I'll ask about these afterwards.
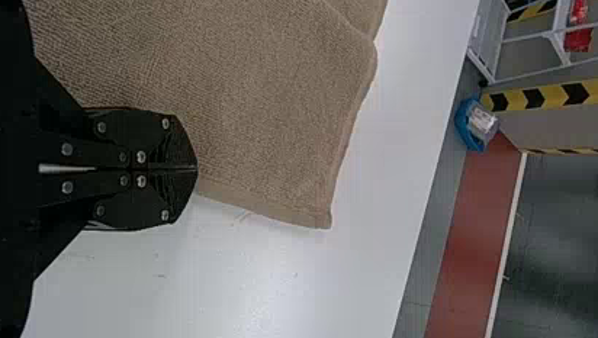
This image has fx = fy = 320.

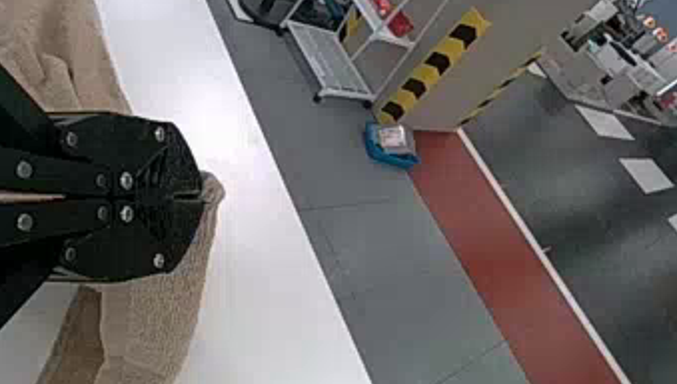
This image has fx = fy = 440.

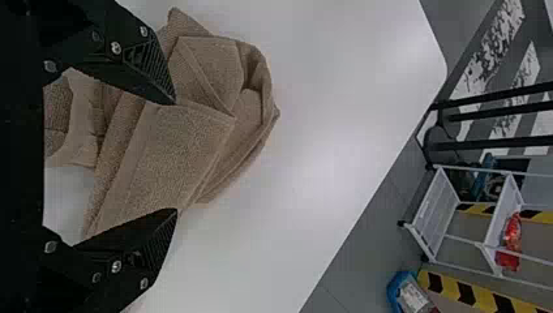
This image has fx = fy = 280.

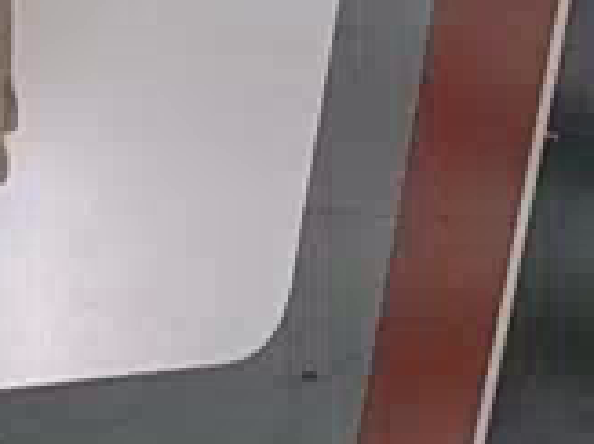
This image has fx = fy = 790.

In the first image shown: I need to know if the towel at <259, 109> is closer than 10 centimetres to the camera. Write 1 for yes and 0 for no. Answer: 0
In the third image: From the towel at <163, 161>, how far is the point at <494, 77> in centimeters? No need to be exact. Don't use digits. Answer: Three hundred forty-one centimetres
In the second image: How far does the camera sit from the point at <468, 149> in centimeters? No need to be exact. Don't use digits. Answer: Three hundred ten centimetres
